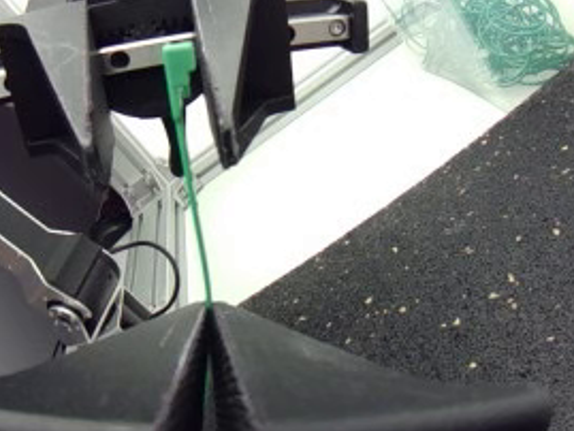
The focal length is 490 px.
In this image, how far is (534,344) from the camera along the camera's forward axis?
0.905 ft

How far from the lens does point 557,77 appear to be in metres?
0.431

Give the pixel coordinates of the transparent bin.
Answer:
[491, 7]

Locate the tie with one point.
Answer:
(186, 188)

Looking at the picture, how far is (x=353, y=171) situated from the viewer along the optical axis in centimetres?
56.6

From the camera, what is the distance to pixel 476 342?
1.002ft

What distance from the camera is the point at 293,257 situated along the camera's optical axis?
0.514 metres

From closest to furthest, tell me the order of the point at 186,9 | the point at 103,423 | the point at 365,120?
the point at 103,423 < the point at 186,9 < the point at 365,120

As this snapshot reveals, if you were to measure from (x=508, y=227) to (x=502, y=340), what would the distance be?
10.1 cm

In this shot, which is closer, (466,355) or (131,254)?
(466,355)

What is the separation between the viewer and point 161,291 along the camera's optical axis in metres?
0.554

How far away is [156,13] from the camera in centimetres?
15.6

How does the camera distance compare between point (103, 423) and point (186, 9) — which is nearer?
point (103, 423)

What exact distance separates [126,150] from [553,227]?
63.4 centimetres

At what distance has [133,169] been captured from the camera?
0.764 metres

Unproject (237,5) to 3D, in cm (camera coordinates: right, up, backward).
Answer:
(-1.3, 6.1, -13.1)

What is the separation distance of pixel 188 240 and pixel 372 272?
1.139 feet

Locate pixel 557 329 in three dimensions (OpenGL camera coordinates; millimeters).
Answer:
(176, -74, -272)

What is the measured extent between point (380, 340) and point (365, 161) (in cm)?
26.4
